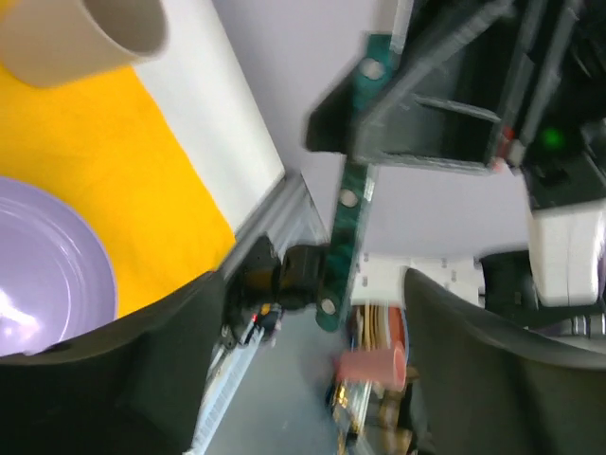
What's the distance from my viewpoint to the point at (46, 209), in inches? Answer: 12.2 in
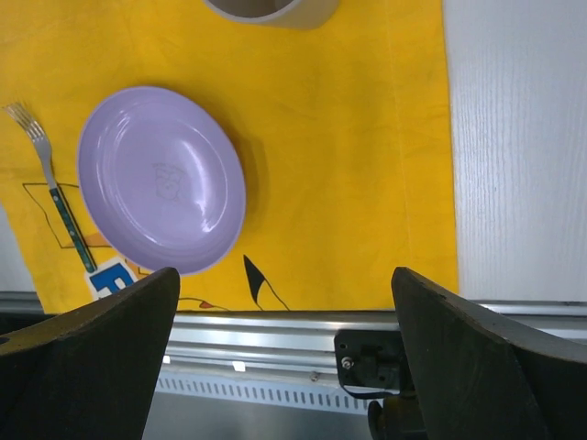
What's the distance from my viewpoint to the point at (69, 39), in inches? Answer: 14.5 in
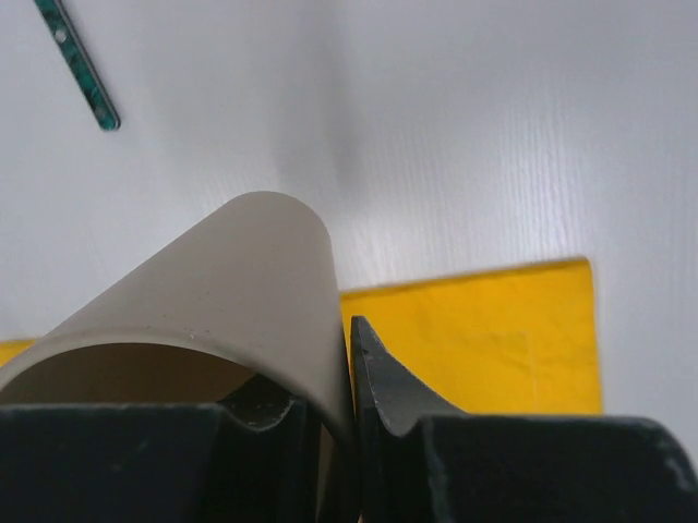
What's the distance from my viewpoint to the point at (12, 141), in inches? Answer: 11.9 in
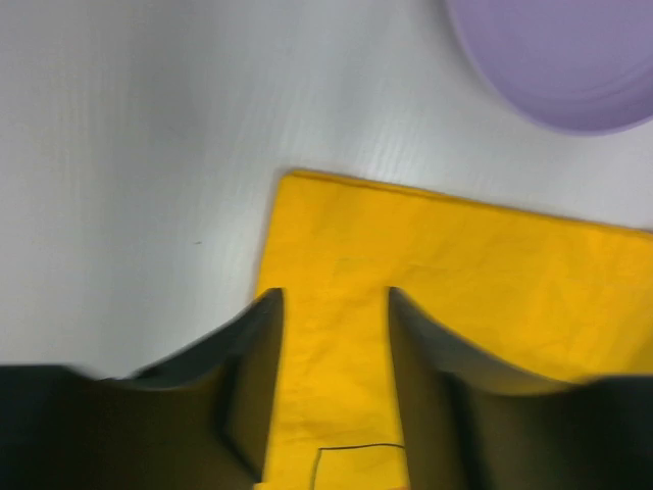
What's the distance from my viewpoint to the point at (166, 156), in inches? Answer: 7.6 in
